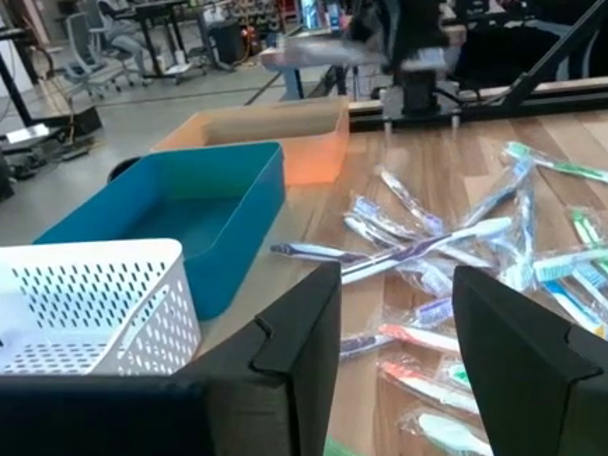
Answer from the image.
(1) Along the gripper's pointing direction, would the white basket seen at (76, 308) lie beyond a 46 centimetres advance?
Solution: no
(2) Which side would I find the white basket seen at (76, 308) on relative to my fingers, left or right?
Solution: Left, judging by the image.
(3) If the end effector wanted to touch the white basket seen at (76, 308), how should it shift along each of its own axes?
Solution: You'd move 24.4 centimetres left, 14.5 centimetres down and 22.6 centimetres forward.
